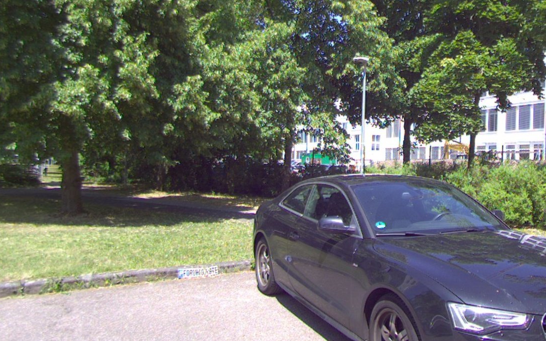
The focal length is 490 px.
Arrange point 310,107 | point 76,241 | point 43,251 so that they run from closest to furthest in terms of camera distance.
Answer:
1. point 43,251
2. point 76,241
3. point 310,107

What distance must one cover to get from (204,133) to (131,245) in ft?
16.8

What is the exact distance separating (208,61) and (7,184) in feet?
55.2

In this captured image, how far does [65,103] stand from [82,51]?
1.24 metres

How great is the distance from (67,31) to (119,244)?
4551 mm

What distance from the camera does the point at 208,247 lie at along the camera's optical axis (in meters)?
7.96

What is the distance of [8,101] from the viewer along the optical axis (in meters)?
10.7

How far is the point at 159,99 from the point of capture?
11.4m

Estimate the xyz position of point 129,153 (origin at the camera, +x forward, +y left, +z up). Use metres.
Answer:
(30.85, 8.36, 0.98)

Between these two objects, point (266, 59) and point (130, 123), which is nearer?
point (130, 123)

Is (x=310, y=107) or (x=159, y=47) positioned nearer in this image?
(x=159, y=47)

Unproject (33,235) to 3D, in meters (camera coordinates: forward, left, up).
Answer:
(9.36, 4.12, -1.09)

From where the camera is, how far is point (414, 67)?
17.6m

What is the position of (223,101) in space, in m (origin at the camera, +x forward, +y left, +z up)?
(12.07, 1.15, 1.59)

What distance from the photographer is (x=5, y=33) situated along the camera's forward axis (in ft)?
34.2

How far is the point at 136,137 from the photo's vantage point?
11.1m

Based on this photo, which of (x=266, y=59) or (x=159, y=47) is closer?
(x=159, y=47)

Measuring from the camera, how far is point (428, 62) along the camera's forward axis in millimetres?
14643

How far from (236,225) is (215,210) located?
11.7 ft

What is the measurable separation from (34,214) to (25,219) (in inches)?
36.5

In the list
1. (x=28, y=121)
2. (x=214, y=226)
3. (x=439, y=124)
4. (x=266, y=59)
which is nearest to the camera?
(x=214, y=226)

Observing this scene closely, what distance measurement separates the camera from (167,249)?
779cm

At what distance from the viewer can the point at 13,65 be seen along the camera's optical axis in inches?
418
